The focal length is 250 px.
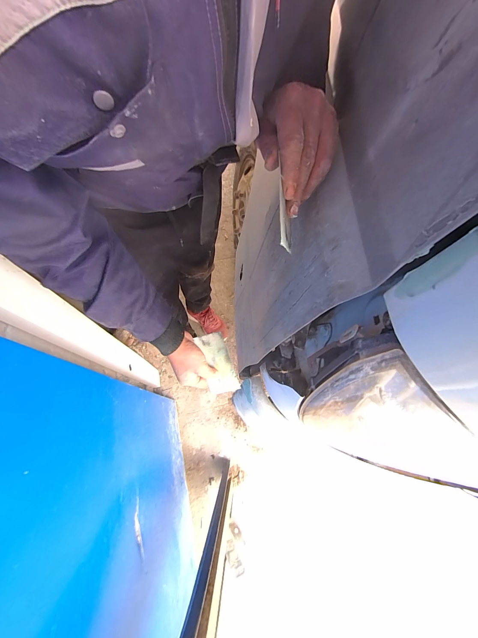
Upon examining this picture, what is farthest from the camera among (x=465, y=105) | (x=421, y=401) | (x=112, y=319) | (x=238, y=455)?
(x=238, y=455)

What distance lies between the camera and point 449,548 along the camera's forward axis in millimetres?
1467

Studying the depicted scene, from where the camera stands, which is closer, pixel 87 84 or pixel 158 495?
pixel 87 84

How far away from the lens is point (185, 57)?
17.1 centimetres

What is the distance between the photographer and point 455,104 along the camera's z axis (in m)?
0.158

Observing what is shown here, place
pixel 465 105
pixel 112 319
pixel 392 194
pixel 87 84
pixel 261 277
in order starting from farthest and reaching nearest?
1. pixel 261 277
2. pixel 112 319
3. pixel 392 194
4. pixel 87 84
5. pixel 465 105

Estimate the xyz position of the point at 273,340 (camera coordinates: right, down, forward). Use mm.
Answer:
(59, 36, 424)

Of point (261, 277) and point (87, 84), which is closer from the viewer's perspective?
point (87, 84)

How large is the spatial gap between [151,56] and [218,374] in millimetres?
489

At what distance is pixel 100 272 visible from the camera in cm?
36.7

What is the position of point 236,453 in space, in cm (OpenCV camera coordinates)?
(-1.2, 59.4, 108.8)

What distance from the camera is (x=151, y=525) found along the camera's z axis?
2.025 ft

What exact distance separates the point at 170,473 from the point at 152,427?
0.227 meters

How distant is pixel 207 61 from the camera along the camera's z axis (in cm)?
18.1

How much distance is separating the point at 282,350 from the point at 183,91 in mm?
380

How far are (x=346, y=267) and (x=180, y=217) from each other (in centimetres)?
42.1

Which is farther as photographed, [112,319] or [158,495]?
[158,495]

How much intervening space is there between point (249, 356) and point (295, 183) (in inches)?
15.64

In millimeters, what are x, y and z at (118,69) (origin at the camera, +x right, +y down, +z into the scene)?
(-83, -172, 171)

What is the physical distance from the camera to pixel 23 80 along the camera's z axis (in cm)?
15.5

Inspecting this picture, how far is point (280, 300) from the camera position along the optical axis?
0.395 m

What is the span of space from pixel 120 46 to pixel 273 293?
33.1cm

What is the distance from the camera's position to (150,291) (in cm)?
44.1
